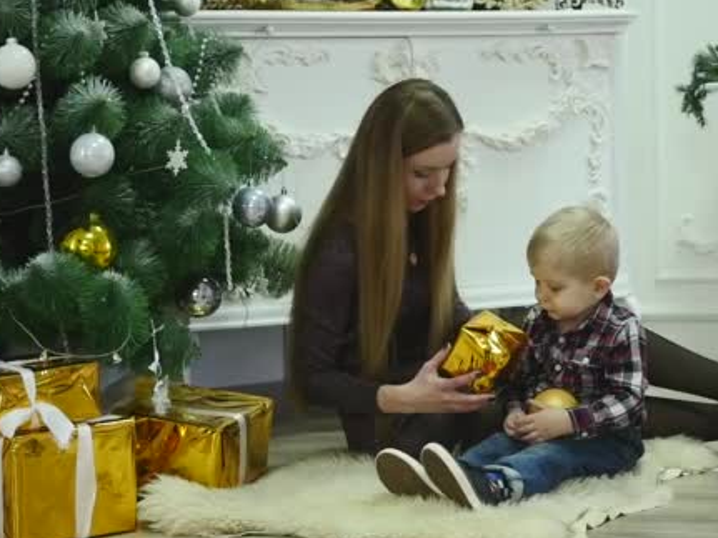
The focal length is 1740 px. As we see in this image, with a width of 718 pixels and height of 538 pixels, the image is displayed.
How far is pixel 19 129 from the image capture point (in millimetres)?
2902

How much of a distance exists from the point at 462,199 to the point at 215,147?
0.89 m

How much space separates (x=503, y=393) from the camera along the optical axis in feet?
10.2

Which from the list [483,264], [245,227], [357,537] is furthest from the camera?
[483,264]

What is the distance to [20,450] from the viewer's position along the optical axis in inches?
105

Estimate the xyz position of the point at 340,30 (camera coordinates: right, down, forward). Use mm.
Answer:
(-39, -501, 3671)

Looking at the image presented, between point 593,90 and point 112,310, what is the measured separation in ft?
5.22

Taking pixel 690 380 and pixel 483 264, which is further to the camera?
pixel 483 264

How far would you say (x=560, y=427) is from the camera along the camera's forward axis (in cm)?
289

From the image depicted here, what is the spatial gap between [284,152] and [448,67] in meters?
0.44

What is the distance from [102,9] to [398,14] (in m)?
0.85

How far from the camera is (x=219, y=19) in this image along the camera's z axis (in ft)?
11.6

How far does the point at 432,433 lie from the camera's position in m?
3.08

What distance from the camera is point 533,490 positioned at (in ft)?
9.29

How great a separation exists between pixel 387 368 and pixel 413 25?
94cm

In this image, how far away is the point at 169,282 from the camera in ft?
10.2

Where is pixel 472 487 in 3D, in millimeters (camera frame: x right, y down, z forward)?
(176, 340, 2711)

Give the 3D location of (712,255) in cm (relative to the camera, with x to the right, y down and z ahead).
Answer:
(91, -3, 451)

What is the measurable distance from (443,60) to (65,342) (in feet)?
4.17

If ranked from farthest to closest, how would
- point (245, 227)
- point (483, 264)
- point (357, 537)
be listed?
1. point (483, 264)
2. point (245, 227)
3. point (357, 537)

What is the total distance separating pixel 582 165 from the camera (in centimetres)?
405

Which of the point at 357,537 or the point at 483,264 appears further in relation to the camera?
the point at 483,264
